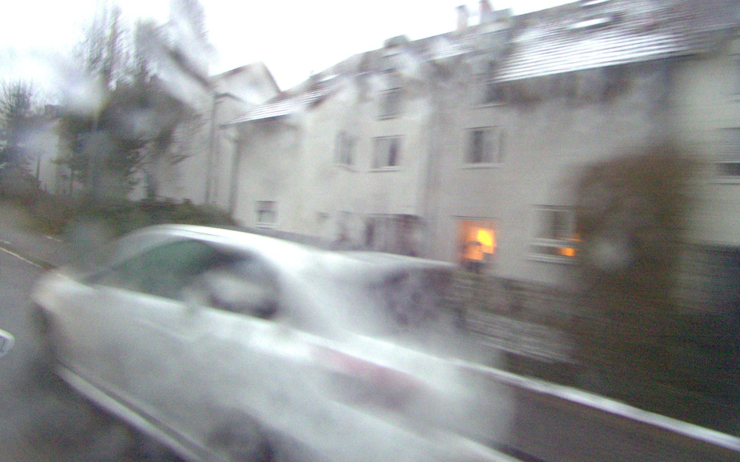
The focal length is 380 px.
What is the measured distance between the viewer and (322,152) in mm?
12845

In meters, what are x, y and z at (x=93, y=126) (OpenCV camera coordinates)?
(-10.06, -4.02, 13.76)

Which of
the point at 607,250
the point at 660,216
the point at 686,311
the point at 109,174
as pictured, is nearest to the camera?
the point at 686,311

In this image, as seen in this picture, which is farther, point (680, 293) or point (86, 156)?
point (86, 156)

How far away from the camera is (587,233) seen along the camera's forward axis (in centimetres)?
489

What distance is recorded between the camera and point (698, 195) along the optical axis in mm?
4071

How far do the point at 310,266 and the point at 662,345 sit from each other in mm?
3786

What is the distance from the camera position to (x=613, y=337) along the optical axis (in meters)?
4.00

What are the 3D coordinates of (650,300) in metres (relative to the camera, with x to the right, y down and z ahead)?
(3.25, 0.66, 4.45)

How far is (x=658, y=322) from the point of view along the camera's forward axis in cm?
385

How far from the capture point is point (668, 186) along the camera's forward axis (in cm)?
430

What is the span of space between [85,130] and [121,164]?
69.5 inches

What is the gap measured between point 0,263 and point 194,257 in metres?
8.49

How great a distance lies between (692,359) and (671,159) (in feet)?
6.55

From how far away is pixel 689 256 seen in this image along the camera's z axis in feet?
14.2

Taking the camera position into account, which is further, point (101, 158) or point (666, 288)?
point (101, 158)

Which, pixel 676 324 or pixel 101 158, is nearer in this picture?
pixel 676 324

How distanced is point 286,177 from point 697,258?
1051 cm

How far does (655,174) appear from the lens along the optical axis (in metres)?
4.34

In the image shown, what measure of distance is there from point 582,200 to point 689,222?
1.19 m

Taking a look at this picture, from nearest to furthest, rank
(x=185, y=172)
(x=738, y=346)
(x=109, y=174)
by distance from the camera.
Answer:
1. (x=738, y=346)
2. (x=109, y=174)
3. (x=185, y=172)

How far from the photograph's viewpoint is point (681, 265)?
14.2 feet

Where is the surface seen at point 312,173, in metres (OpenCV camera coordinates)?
(-1.94, -2.15, 12.47)
